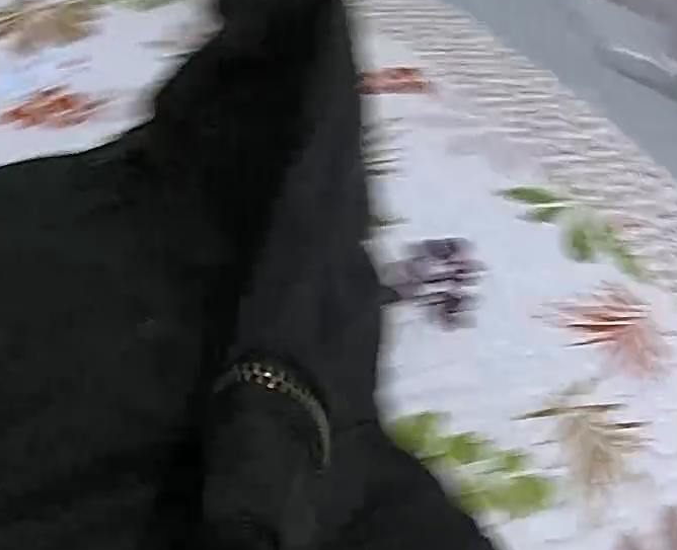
Query: Along the viewing direction, how far away is point (114, 427)? (Unit: cm)
Result: About 24.2 cm.
Query: Between point (517, 333) and point (472, 430), which is nearer the lens?
Result: Point (472, 430).
Query: Range to point (502, 50)? (Unit: cm)
Result: About 71.0 cm.
Query: How far would I have to move to get from point (536, 78) to point (28, 325) in a straight line? (Unit: cm)
Result: About 60.6 cm.
Query: Going by depth from the camera, is point (441, 24) the nearer one relative to point (28, 325)? Reply YES or NO.
Result: NO.
